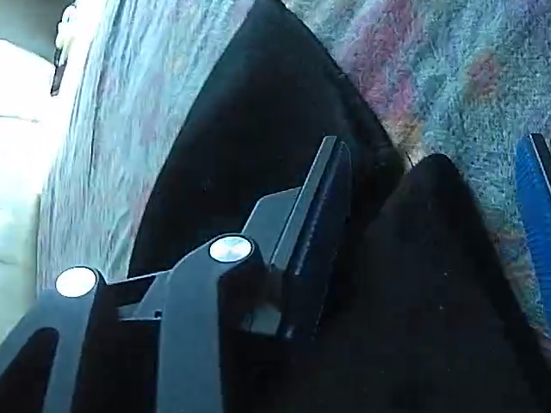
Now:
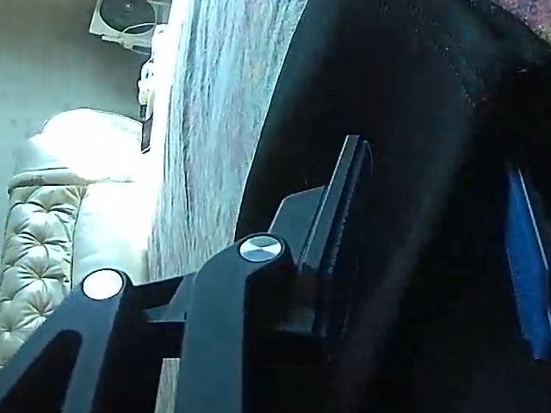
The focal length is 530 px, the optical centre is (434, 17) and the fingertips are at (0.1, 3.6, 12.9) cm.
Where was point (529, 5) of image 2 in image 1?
[384, 103]
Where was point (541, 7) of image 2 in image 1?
[391, 108]
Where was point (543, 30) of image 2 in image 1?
[389, 126]
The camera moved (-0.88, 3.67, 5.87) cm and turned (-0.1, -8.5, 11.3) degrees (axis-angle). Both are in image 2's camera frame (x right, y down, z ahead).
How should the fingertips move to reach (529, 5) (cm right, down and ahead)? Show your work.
In image 1: (384, 103)
Lens distortion: small
Corrected for the turn = (384, 103) rotated by (0.1, 8.5, -11.3) degrees = (480, 102)
Shift in y = 102 - 5 = 97 px
Pixels from centre = 102 - 17 = 85 px
Depth = (focal length * move down - pixels from centre * move ahead) / shift = (530 * 3.67 - 85 * 5.87) / 97 = (1945.1 - 498.95) / 97 = 1446.15 / 97 = 14.9 cm
Right of the camera = (x - centre x) * depth / focal length = (529 - 434) * 14.9 / 530 = 2.7 cm
Down from the camera = (y - centre y) * depth / focal length = (5 - 17) * 14.9 / 530 = -0.3 cm
Offset = (right, down, depth) - fingertips = (2.7, -0.3, 14.9) - (0.1, 3.6, 12.9) = (2.6, -3.9, 2.0) cm
Between the fingers? no
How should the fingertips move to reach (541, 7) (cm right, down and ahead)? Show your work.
In image 1: (391, 108)
Lens distortion: small
Corrected for the turn = (391, 108) rotated by (0.1, 8.5, -11.3) degrees = (488, 106)
Shift in y = 106 - 7 = 99 px
Pixels from centre = 106 - 17 = 89 px
Depth = (focal length * move down - pixels from centre * move ahead) / shift = (530 * 3.67 - 89 * 5.87) / 99 = (1945.1 - 522.43) / 99 = 1422.67 / 99 = 14.4 cm
Right of the camera = (x - centre x) * depth / focal length = (541 - 434) * 14.4 / 530 = 2.9 cm
Down from the camera = (y - centre y) * depth / focal length = (7 - 17) * 14.4 / 530 = -0.3 cm
Offset = (right, down, depth) - fingertips = (2.9, -0.3, 14.4) - (0.1, 3.6, 12.9) = (2.8, -3.9, 1.5) cm
Between the fingers? no
